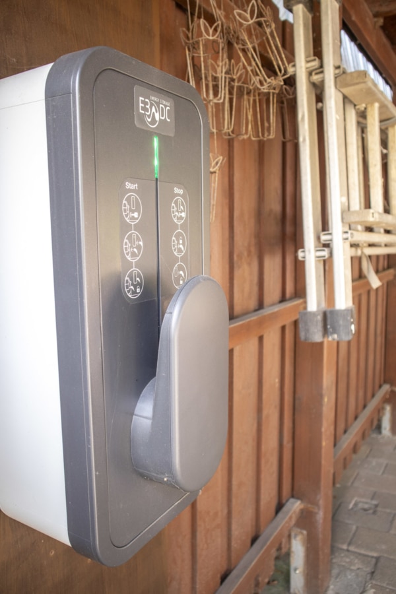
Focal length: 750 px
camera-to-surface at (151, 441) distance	28.1 inches
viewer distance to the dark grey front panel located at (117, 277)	27.8 inches
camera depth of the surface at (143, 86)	28.4 inches
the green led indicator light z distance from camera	28.9 inches
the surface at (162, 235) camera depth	29.3 inches
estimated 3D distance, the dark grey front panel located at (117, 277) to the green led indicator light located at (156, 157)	5.0 inches
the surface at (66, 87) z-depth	26.8 inches
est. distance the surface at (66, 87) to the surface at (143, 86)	3.1 inches
